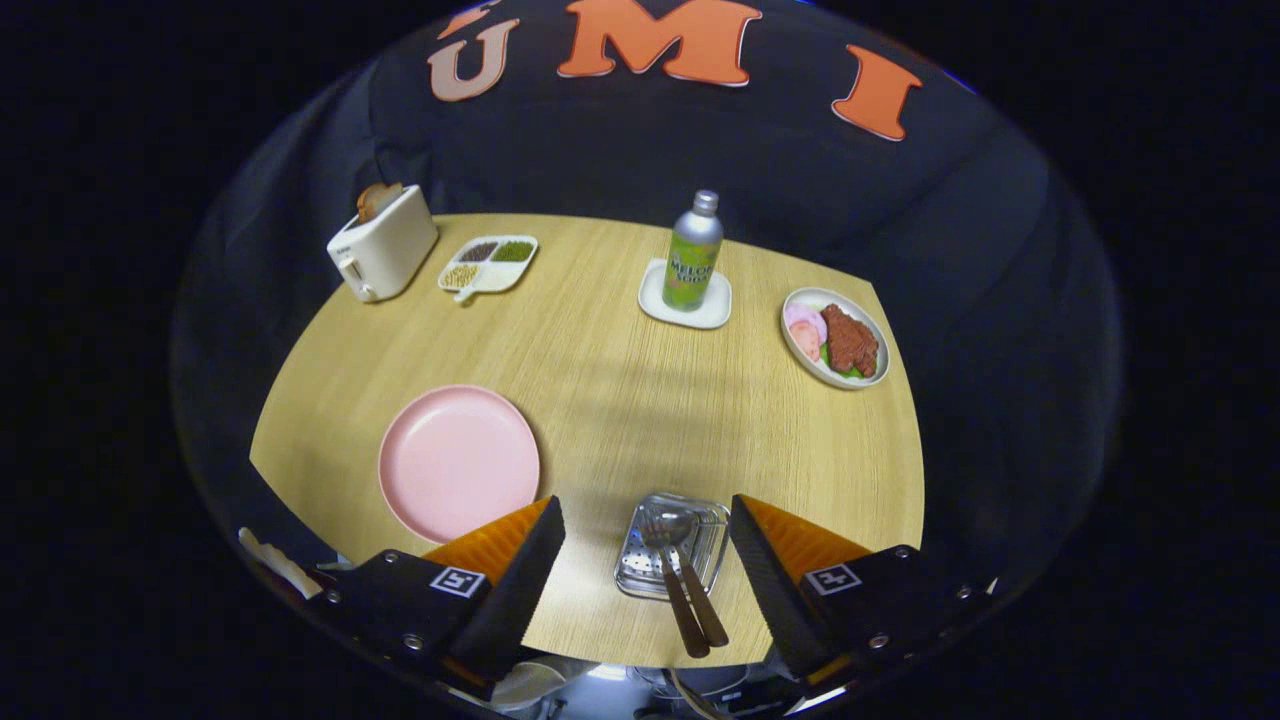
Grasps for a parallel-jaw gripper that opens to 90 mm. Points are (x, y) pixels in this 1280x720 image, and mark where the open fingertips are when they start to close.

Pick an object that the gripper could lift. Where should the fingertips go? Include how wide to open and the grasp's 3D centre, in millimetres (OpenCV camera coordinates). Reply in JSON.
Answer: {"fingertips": [[672, 209], [732, 220]], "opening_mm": 68, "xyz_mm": [61, -201, 317]}

